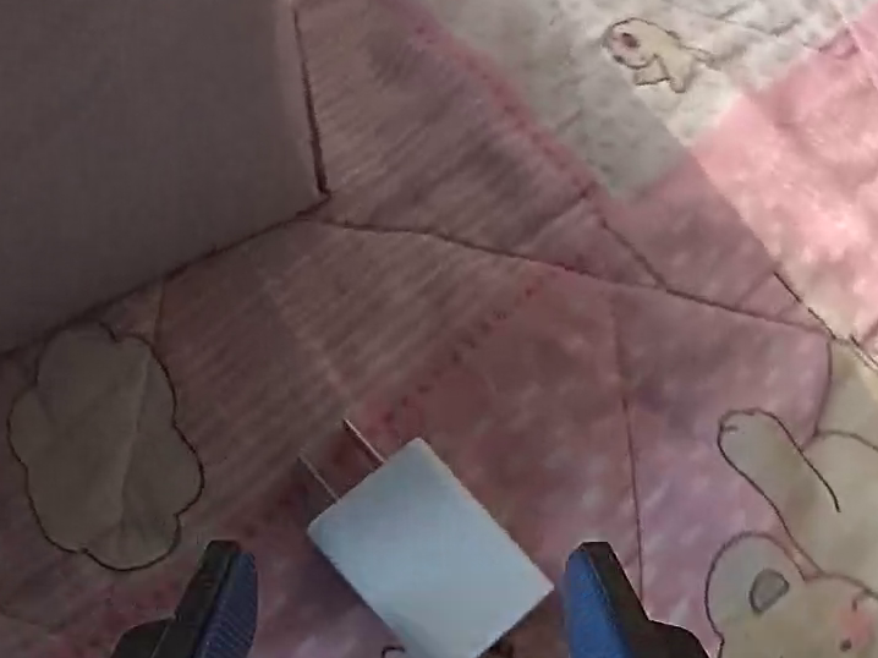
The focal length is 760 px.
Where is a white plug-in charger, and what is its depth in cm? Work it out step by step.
Pixel: (415, 544)
Opposite edges: (355, 591), (467, 491)
Size in pixels = sqrt((467 - 355)**2 + (591 - 491)**2) = 150 px
True size ~ 2.9 cm
Depth = focal length * true size / size in pixels = 760 * 2.9 / 150 = 14.7 cm
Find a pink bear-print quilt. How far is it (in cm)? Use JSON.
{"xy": [728, 229], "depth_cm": 19.3}
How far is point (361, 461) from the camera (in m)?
0.17
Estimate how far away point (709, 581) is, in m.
0.16
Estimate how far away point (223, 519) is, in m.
0.16
